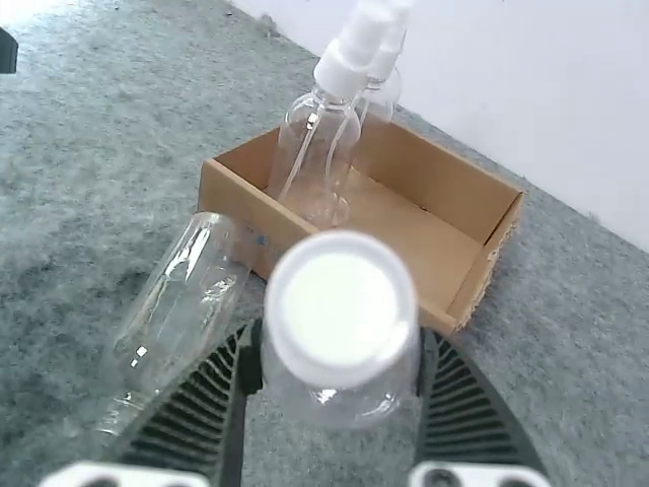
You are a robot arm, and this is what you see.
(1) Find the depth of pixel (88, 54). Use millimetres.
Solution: Approximately 376 mm
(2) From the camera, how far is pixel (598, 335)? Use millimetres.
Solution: Approximately 322 mm
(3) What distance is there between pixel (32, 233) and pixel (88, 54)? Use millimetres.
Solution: Approximately 201 mm
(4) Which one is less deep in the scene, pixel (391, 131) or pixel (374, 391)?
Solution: Pixel (374, 391)
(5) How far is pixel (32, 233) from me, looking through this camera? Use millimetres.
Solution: Approximately 248 mm
